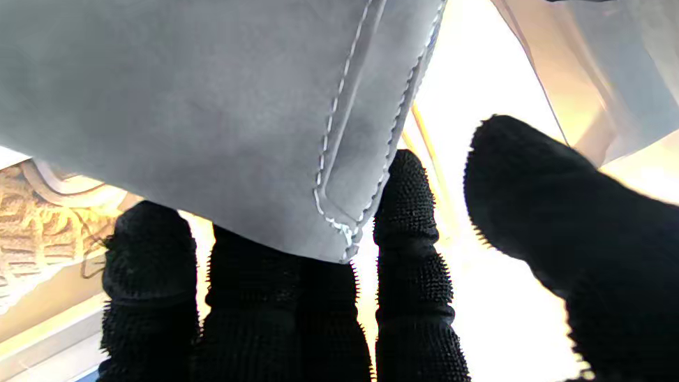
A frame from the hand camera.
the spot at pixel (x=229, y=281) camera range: 9 centimetres
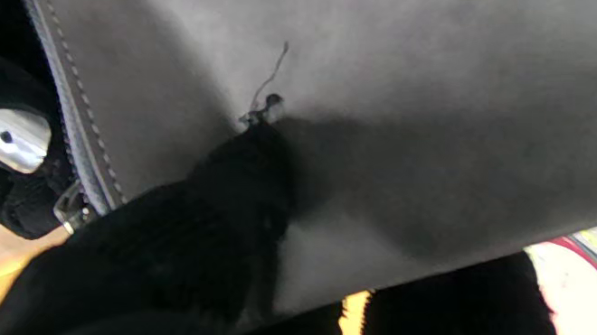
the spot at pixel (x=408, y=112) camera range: 11 centimetres
